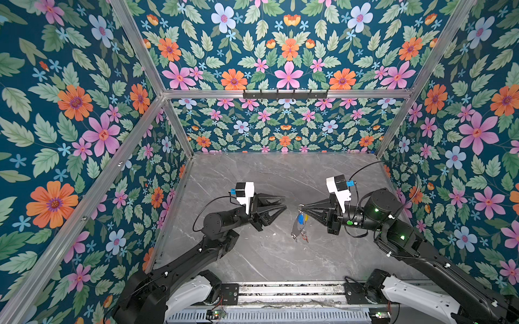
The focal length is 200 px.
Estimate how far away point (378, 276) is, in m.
0.671
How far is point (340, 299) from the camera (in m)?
0.746
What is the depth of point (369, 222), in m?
0.500
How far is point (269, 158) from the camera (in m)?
1.205
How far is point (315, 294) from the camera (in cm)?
76.2
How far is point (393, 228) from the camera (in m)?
0.492
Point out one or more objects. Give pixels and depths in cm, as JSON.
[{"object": "aluminium front rail", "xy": [306, 296], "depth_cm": 76.5}]
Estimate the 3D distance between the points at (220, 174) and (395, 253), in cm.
91.1
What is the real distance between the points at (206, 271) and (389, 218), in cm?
60.4
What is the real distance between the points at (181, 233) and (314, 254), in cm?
61.1
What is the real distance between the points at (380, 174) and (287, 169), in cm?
53.2
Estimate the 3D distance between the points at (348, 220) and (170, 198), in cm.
94.0
